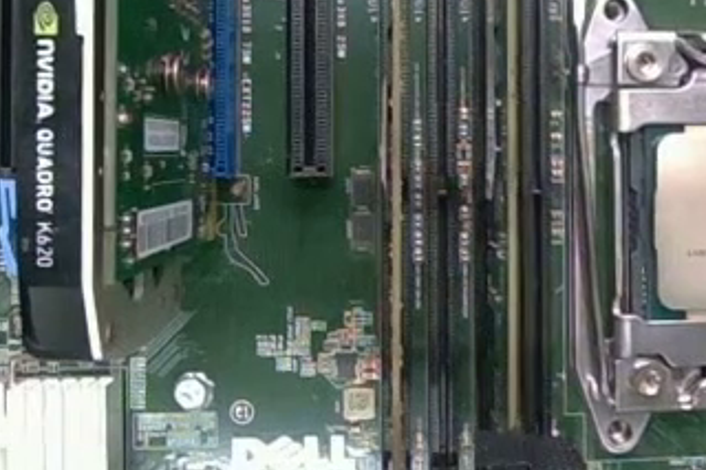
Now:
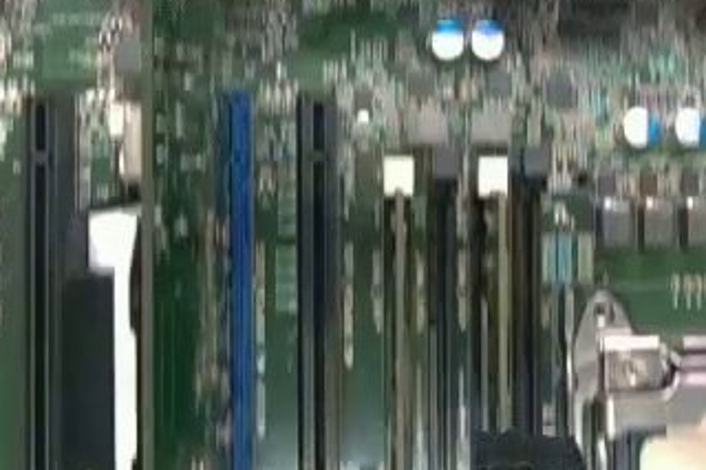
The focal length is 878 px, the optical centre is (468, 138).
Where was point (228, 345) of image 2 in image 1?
[211, 9]
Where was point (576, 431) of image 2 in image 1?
[588, 131]
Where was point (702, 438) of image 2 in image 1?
out of view
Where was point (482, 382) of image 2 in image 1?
[485, 76]
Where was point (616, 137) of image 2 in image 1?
out of view
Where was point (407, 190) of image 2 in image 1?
out of view
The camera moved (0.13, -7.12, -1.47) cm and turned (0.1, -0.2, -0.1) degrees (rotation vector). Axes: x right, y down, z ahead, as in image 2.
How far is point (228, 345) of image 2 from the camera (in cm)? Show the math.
In image 1: (211, 9)
Lens distortion: small
Corrected for the turn = (211, 9) rotated by (-0.1, 0.2, 0.1) degrees = (215, 10)
Disparity in y = 10 − 345 = -335 px
Pixels from centre = 10 − 138 = -128 px
Depth = (focal length × move down − pixels from centre × move ahead) ÷ disparity = (878 × (-7.12) − (-128) × (-1.47)) ÷ (-335) = (-6251.36 − 188.16) ÷ (-335) = -6439.52 ÷ (-335) = 19.2 cm
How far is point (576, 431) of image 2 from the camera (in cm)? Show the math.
In image 1: (588, 131)
Lens distortion: small
Corrected for the turn = (588, 131) rotated by (-0.1, 0.2, 0.1) degrees = (591, 133)
Disparity in y = 133 − 431 = -298 px
Pixels from centre = 133 − 138 = -5 px
Depth = (focal length × move down − pixels from centre × move ahead) ÷ disparity = (878 × (-7.12) − (-5) × (-1.47)) ÷ (-298) = (-6251.36 − 7.35) ÷ (-298) = -6258.71 ÷ (-298) = 21.0 cm
